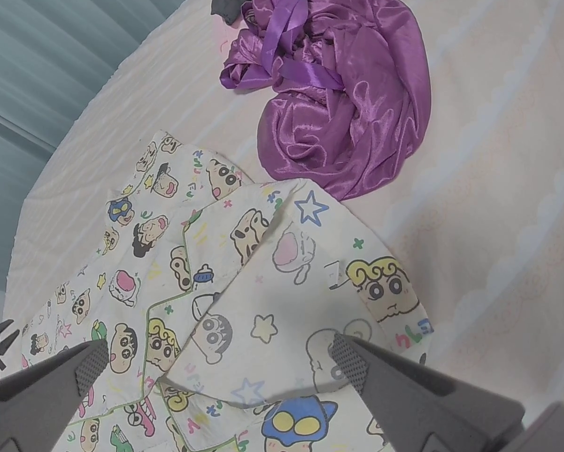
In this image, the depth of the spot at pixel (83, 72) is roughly 85.4 cm.
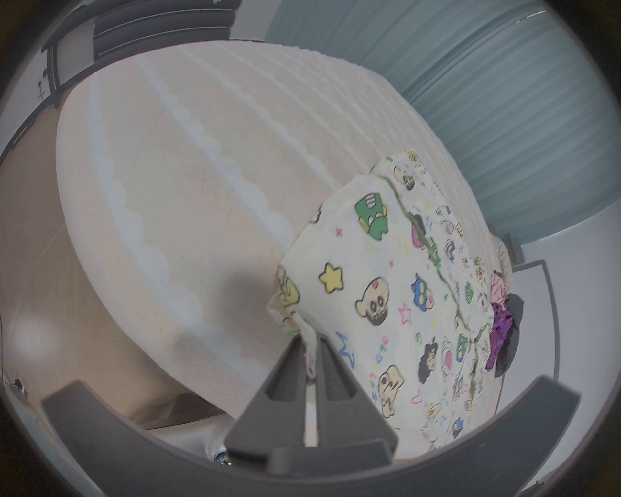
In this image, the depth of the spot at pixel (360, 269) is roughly 13.3 cm.
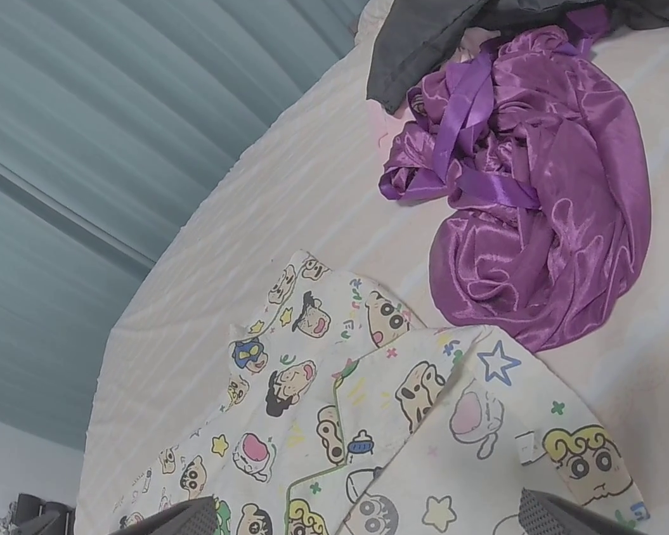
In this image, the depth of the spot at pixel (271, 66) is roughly 127.5 cm.
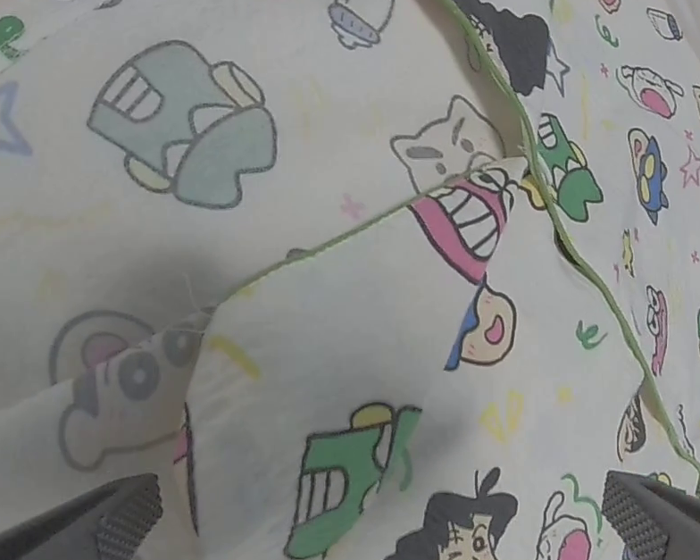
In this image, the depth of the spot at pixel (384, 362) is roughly 11.7 cm.
